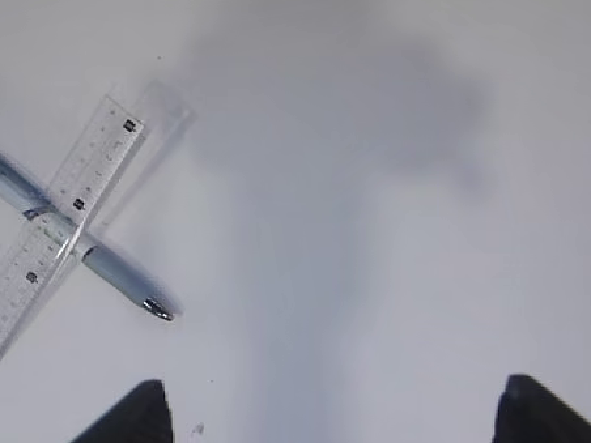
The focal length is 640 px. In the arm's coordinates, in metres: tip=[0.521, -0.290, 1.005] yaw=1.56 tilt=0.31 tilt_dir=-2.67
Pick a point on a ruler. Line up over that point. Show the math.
Ruler: pixel (97, 157)
Where the gripper would land: (380, 248)
Gap right in the picture ≈ -0.142 m
Gap up in the picture ≈ 0.044 m
Picture right, in the arm's axes = (cos(yaw), sin(yaw)) = (cos(1.56), sin(1.56)) = (0.011, 1.000)
Picture up, in the arm's axes = (-sin(yaw), cos(yaw)) = (-1.000, 0.011)
Move = gap right * picture right + gap up * picture up = -0.142 * (0.011, 1.000) + 0.044 * (-1.000, 0.011) = (-0.046, -0.142) m
New position = tip + move = (0.521, -0.290) + (-0.046, -0.142) = (0.475, -0.432) m
Length of the move = sqrt((-0.046)^2 + (-0.142)^2) = 0.149 m
Lined up before the move (within 0.02 m)? 0.149 >= 0.02, so no
